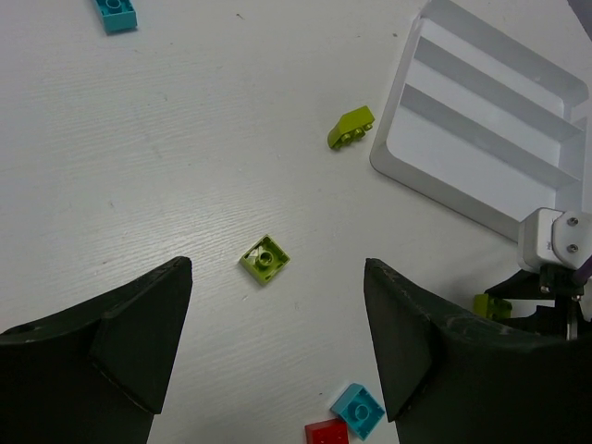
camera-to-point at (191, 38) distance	38.9 cm
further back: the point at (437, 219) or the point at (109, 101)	the point at (437, 219)
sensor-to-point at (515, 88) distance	51.1 cm
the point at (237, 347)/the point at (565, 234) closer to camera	the point at (565, 234)
